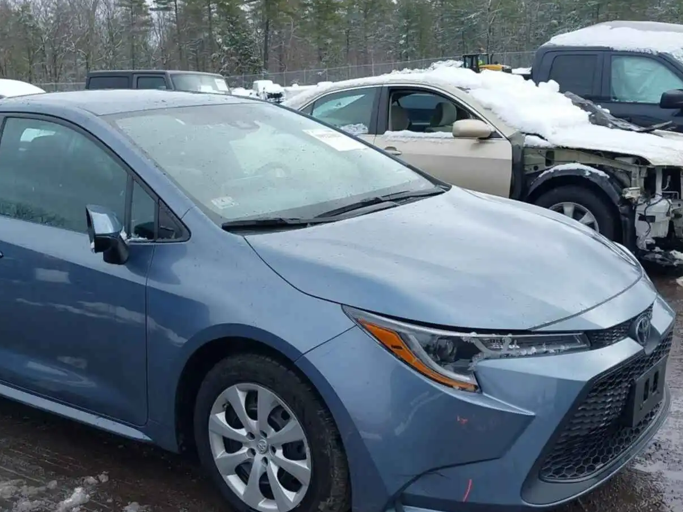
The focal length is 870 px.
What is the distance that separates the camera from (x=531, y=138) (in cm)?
765

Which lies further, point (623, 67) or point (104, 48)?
point (104, 48)

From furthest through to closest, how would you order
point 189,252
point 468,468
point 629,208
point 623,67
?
point 623,67, point 629,208, point 189,252, point 468,468

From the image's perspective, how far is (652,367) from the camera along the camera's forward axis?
3.38 meters

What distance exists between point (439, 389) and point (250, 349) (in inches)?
30.3

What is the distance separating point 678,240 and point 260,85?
801 inches

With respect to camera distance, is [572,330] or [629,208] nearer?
[572,330]

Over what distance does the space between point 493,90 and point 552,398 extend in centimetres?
557

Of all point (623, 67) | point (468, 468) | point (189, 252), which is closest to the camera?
point (468, 468)

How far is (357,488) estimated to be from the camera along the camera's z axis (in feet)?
10.0

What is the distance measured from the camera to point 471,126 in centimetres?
717

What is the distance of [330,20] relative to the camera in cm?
5718

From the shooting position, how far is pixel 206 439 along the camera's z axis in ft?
11.3

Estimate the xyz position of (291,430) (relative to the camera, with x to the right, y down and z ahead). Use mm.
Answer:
(-184, 639, 3167)

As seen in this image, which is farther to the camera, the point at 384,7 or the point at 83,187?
the point at 384,7

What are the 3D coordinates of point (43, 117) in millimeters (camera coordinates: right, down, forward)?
(-1424, -661, 4151)

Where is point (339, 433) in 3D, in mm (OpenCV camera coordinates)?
(-7, 627, 3056)

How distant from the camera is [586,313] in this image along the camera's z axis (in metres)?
3.17

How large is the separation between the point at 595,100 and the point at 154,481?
25.2 feet

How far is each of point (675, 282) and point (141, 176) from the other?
513cm

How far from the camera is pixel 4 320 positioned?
407 cm

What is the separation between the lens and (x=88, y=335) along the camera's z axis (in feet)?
12.1

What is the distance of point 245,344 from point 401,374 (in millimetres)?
668
